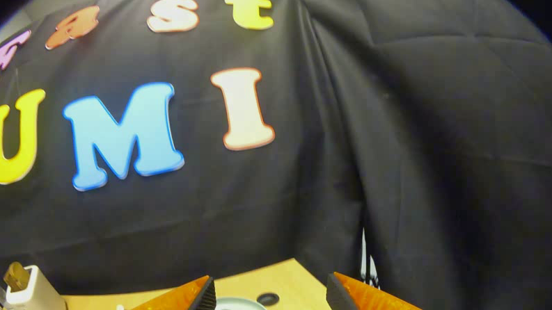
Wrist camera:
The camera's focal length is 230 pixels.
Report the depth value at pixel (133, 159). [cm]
53.5 centimetres

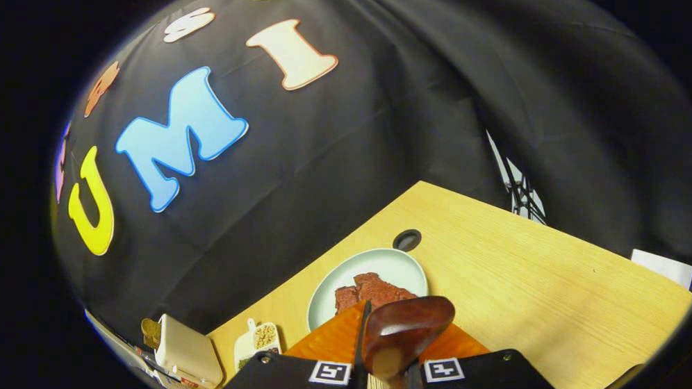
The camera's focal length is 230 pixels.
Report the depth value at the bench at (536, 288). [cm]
16.1 centimetres

